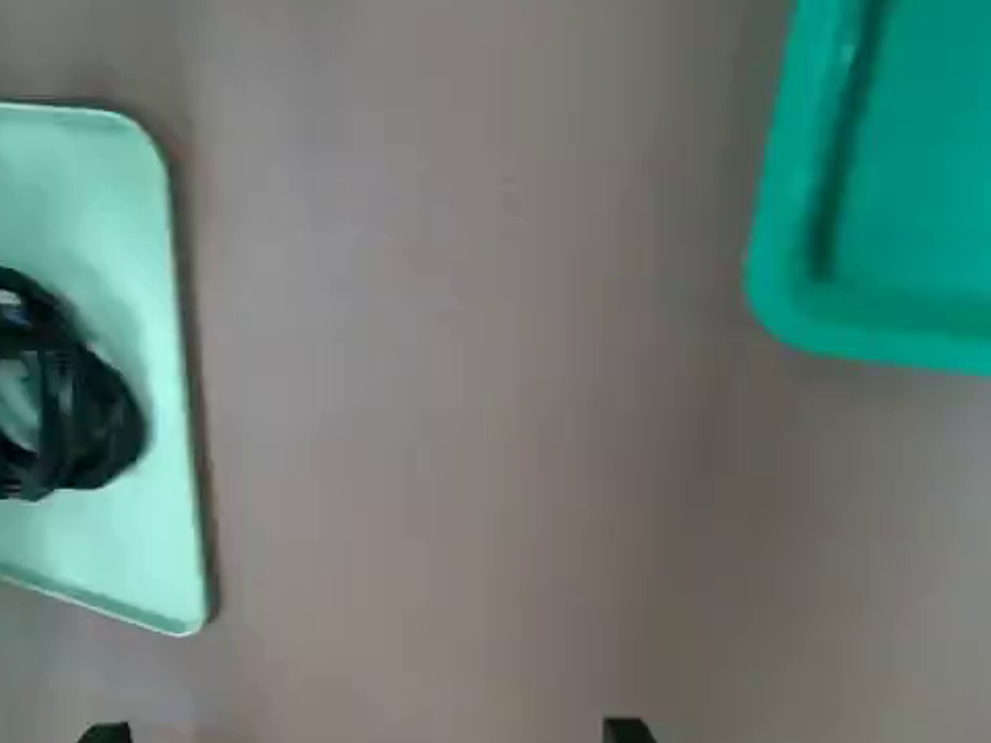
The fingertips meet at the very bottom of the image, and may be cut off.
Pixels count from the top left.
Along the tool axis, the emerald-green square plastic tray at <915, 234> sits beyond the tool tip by 20 centimeters.
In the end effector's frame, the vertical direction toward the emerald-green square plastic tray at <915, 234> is up.
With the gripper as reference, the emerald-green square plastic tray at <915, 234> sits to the right.
